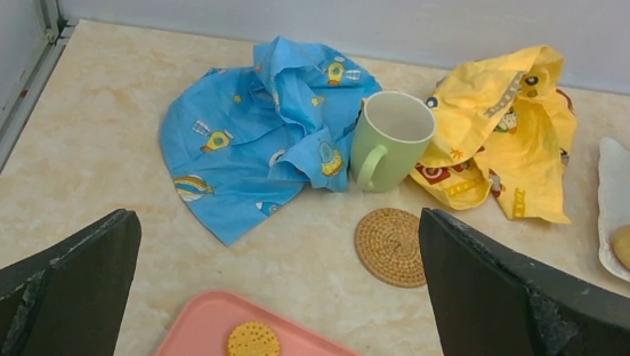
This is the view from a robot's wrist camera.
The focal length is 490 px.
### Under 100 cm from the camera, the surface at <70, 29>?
Yep

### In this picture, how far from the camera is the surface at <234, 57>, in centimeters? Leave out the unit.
71.6

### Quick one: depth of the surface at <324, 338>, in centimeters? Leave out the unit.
45.8

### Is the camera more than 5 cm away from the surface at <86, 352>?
Yep

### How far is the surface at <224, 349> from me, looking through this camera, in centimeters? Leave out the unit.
44.1

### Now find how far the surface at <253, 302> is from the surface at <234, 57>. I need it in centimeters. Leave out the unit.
39.1

